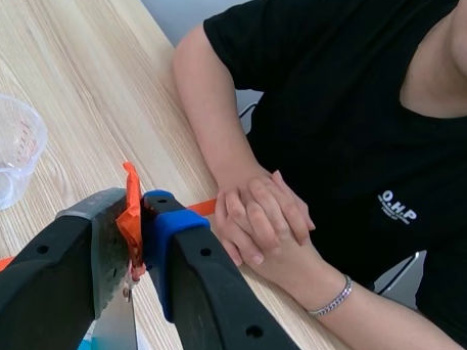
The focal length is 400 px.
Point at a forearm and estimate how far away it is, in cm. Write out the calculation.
Location: (203, 81)
Opposite edges: (187, 114), (234, 94)
Apparent size = √((234 - 187)² + (114 - 94)²) = 51 px
Physical size ≈ 7.7 cm
Distance from the camera = focal length × physical size / apparent size = 400 × 7.7 / 51 = 60.4 cm
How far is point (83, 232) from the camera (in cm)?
9.8
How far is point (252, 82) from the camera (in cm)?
64.1
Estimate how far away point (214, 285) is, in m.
0.078
